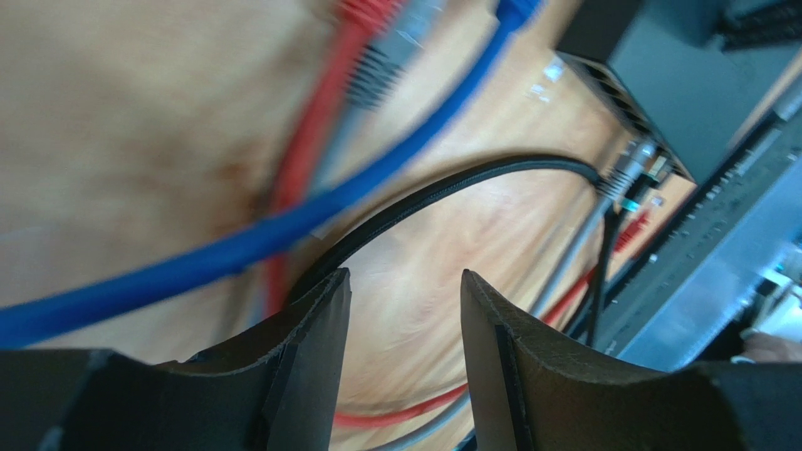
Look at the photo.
Right now, the grey plug at pixel column 628, row 171 is 0.134 m from the gripper tips.
